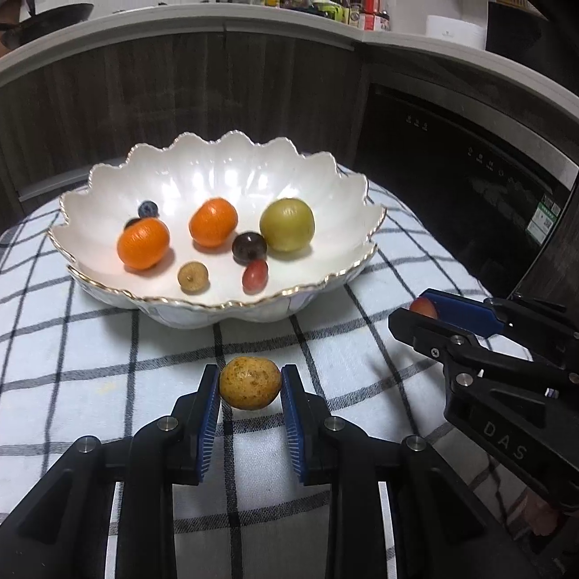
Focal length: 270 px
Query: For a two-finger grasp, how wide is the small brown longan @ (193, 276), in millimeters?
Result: 23 millimeters
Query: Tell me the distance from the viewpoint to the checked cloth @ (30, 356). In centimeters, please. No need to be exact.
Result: 16 centimeters
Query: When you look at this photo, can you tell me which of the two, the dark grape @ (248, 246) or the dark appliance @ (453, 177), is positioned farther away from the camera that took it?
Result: the dark appliance
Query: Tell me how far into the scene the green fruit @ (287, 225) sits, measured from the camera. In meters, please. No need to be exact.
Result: 0.21 meters
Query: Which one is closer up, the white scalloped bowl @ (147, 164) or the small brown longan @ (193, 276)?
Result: the small brown longan
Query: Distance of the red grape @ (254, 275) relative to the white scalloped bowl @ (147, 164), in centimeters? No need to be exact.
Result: 20 centimeters
